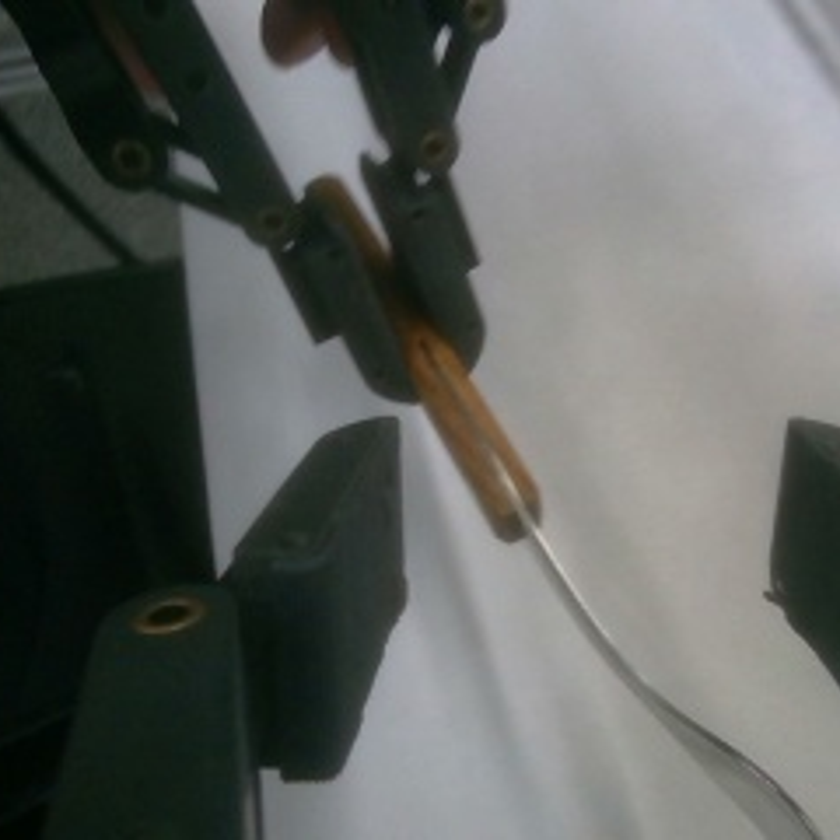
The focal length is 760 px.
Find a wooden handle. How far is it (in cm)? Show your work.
Position in the image: (463, 418)
Edges: (329, 180), (528, 531)
Size in pixels = sqrt((528 - 329)^2 + (531 - 180)^2) = 403 px
Physical size: about 7.3 cm
Distance = focal length * physical size / size in pixels = 760 * 7.3 / 403 = 13.8 cm
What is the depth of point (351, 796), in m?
0.162
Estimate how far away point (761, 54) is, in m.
0.256
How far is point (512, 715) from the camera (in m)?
0.169
